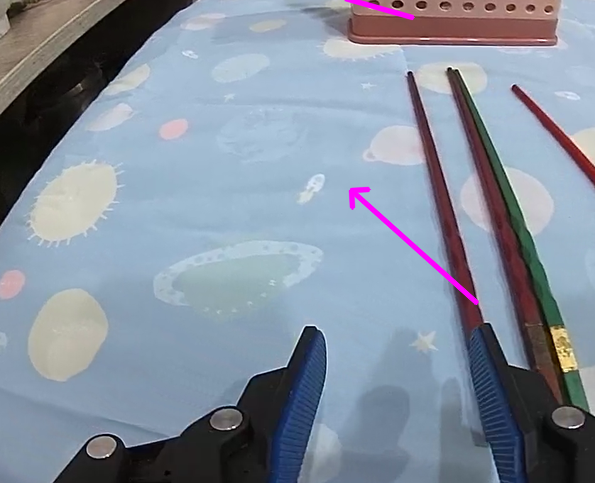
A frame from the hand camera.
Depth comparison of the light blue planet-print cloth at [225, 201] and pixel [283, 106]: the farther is pixel [283, 106].
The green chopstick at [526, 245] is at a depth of 172 mm.
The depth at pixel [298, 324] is 169 mm.
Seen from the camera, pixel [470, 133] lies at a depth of 228 mm.
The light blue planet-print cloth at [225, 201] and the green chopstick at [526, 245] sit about 146 mm from each other.
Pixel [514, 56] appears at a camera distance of 291 mm.
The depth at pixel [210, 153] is 248 mm.
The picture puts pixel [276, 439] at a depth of 79 mm.
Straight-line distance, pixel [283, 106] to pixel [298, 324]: 157 mm.
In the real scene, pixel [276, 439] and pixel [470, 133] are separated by 206 mm, point to point.
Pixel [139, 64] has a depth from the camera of 356 mm.
